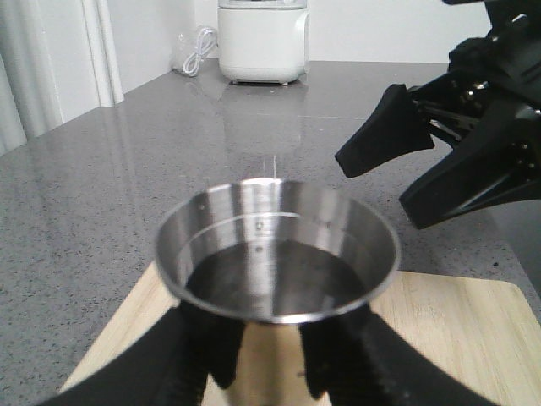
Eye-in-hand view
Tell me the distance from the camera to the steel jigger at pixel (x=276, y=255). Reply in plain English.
Approximately 0.120 m.

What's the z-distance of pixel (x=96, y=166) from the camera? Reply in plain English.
It's roughly 0.552 m from the lens.

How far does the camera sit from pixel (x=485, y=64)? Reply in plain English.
It's 0.243 m away.

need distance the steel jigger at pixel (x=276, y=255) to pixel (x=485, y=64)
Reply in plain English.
I'd say 0.196 m.

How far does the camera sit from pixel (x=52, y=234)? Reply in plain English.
0.404 m.

